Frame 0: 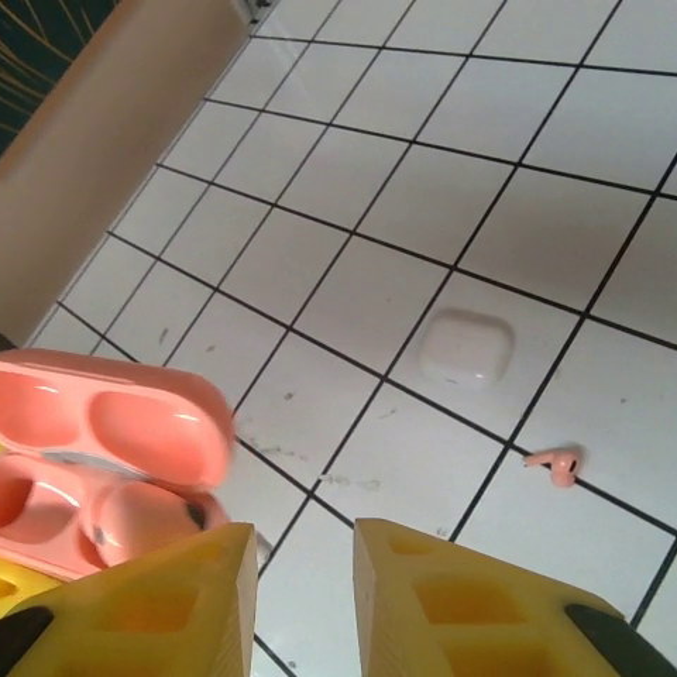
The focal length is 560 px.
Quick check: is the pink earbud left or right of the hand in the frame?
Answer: right
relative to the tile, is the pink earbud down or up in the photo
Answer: down
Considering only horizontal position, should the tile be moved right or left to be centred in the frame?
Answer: left
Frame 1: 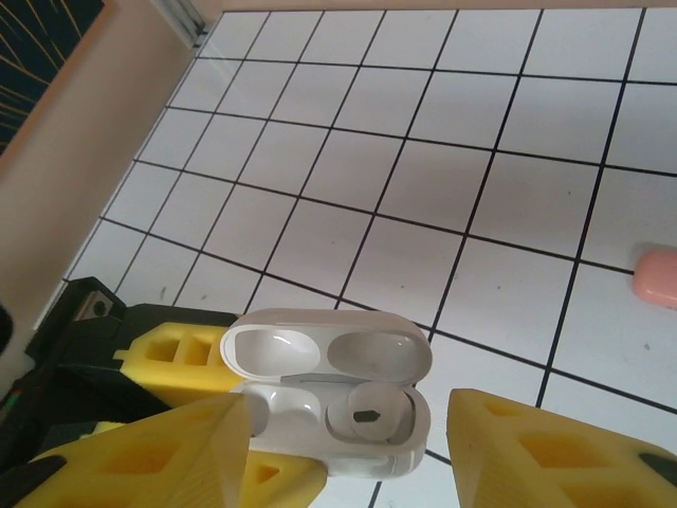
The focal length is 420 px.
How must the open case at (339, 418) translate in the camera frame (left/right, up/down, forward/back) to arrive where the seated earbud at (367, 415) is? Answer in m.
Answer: right: 0.008 meters, up: 0.002 meters, back: 0.002 meters
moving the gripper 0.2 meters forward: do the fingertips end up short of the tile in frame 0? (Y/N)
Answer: Y
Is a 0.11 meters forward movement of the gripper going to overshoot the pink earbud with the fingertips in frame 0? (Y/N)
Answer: N
